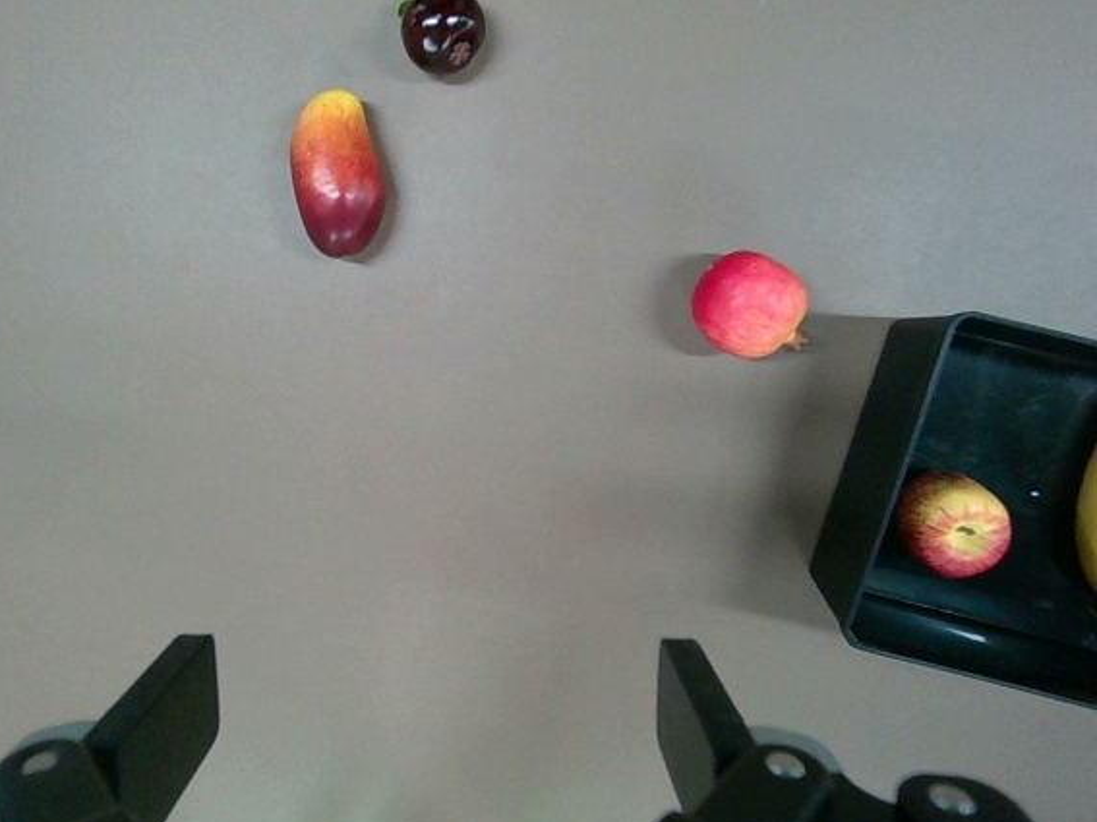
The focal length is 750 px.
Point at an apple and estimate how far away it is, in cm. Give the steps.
Position in the image: (956, 523)
Edge pixels: (919, 558), (987, 490)
Apparent size = √((987 − 919)² + (558 − 490)²) = 96 px
Actual size ≈ 6.8 cm
Distance = focal length × actual size ÷ apparent size = 750 × 6.8 ÷ 96 = 53.1 cm
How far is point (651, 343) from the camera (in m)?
0.598
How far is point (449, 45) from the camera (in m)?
0.530
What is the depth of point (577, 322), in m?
0.600
